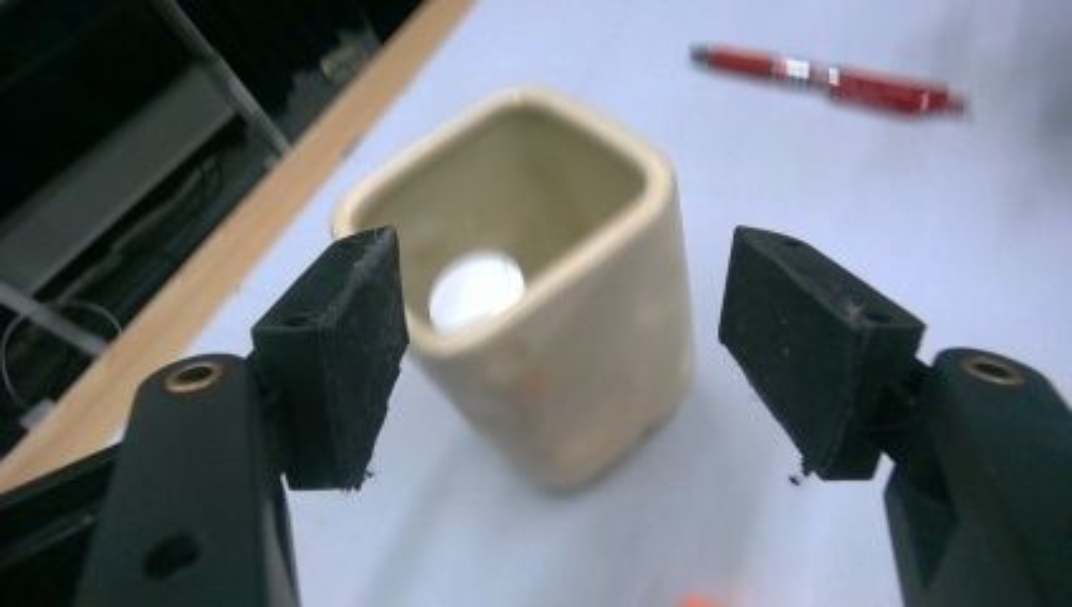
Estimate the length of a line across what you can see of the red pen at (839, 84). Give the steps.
Physical size ≈ 14.2 cm
Endpoints: (692, 57), (964, 107)
Apparent size = √((964 − 692)² + (107 − 57)²) = 277 px
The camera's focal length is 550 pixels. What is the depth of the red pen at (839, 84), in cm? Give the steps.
Depth = focal length × physical size ÷ apparent size = 550 × 14.2 ÷ 277 = 28.2 cm
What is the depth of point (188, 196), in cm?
181.9
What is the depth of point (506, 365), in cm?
12.9
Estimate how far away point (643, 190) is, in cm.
14.2
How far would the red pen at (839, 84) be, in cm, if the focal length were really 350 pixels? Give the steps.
Depth = focal length × physical size ÷ apparent size = 350 × 14.2 ÷ 277 = 17.9 cm
